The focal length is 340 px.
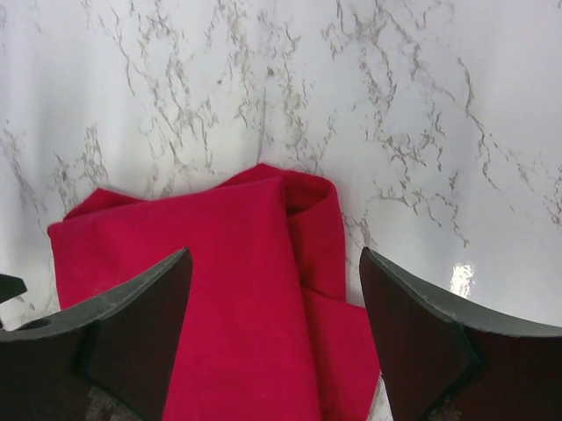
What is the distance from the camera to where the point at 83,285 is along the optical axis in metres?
0.243

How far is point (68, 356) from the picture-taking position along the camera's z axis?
63mm

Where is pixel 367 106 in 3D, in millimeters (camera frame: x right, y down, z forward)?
(50, -60, 196)

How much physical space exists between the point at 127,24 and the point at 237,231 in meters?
0.186

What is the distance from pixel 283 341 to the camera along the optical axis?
0.662ft

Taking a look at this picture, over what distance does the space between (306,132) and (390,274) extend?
0.398 ft

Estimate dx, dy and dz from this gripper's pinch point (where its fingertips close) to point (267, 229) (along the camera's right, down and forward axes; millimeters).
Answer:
(-5, -11, 46)

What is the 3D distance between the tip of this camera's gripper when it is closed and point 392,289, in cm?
5.6

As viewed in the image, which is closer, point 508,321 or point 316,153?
point 508,321

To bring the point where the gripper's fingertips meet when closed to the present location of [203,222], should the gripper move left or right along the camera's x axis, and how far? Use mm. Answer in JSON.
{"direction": "left", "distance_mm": 45}

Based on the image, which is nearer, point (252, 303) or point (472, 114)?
point (472, 114)

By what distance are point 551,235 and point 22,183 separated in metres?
0.405

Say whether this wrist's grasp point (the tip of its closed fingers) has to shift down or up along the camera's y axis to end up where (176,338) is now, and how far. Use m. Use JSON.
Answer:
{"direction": "down", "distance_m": 0.026}

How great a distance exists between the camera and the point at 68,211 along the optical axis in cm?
29.6

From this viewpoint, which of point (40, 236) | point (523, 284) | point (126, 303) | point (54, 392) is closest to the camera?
point (54, 392)

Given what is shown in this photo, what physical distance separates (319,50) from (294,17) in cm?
2.7

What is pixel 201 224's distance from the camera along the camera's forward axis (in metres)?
0.211

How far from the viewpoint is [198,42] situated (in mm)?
234

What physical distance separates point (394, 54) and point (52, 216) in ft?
1.003

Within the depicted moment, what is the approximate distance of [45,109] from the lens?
0.298m

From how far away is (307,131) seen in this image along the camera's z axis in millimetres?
210

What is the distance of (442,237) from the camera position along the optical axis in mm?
186

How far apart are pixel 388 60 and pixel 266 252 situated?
127 mm

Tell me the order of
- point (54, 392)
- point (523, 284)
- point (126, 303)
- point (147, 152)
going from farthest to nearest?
point (147, 152), point (523, 284), point (126, 303), point (54, 392)

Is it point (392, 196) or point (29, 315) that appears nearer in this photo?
point (392, 196)

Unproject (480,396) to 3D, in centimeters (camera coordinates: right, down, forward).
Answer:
(3.7, 3.4, 6.3)

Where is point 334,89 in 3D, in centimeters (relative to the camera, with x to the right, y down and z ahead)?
(3.2, -7.2, 20.2)
